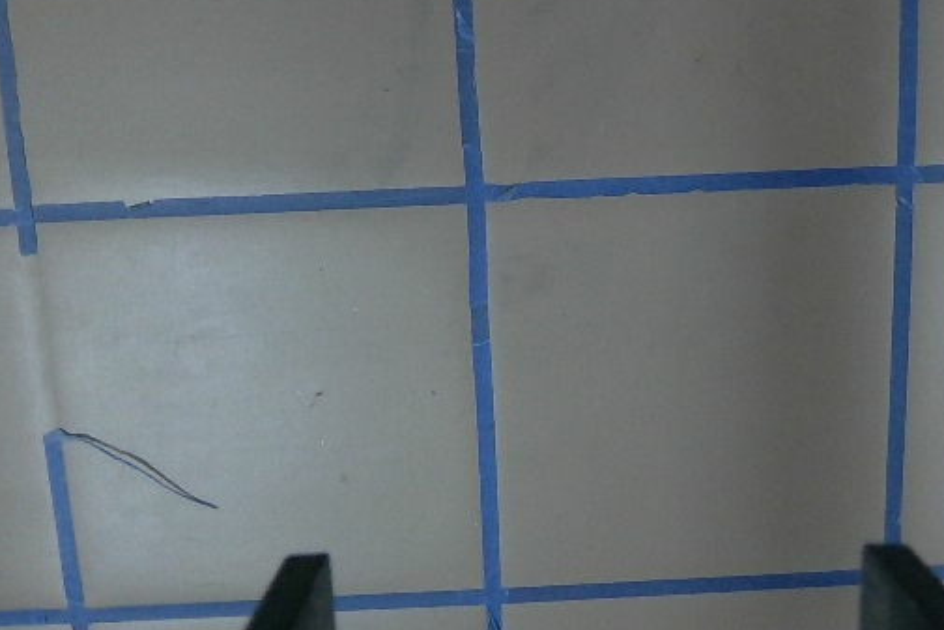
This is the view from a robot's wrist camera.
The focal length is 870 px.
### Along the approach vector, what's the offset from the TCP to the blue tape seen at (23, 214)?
31.6 centimetres

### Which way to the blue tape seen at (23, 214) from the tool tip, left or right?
left

